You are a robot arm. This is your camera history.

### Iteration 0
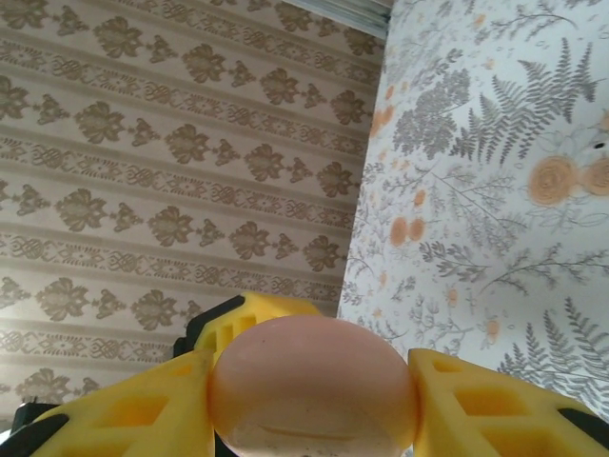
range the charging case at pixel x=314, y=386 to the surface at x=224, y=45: 68.5 cm.

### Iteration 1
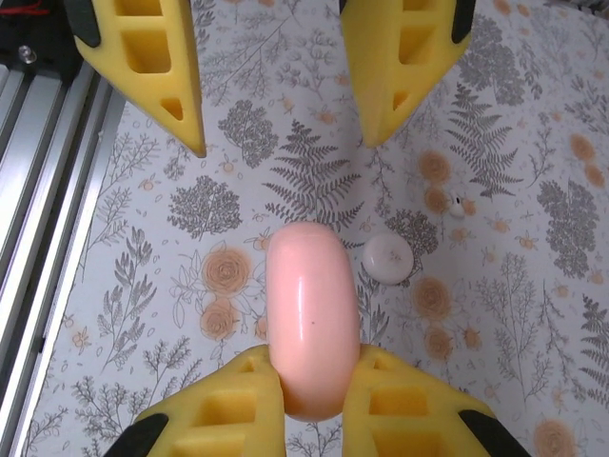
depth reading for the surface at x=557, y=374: 36.5 cm.

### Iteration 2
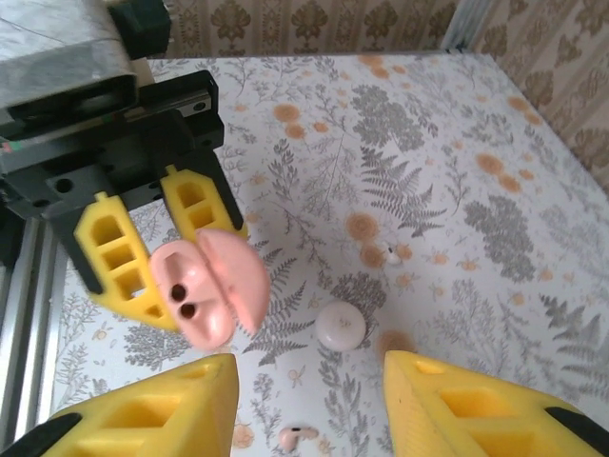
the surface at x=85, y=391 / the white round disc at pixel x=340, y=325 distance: 22.9 cm.
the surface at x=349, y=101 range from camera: 58.1 cm.
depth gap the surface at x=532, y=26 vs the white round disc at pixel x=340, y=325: 26.8 cm.
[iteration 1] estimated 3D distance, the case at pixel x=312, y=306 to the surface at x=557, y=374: 40.2 cm.
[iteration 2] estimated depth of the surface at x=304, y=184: 47.4 cm.
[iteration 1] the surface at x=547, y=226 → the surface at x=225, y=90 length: 39.0 cm.
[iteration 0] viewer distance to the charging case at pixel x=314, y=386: 7.3 cm.
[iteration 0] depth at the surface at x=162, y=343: 61.9 cm.
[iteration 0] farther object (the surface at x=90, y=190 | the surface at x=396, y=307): The surface at x=90, y=190.
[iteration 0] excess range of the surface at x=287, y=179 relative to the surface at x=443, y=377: 60.6 cm.
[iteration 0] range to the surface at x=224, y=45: 64.3 cm.
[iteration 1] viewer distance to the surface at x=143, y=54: 9.9 cm.
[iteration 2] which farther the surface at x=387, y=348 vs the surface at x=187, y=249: The surface at x=387, y=348.
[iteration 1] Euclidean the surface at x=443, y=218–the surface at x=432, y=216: 1.4 cm.
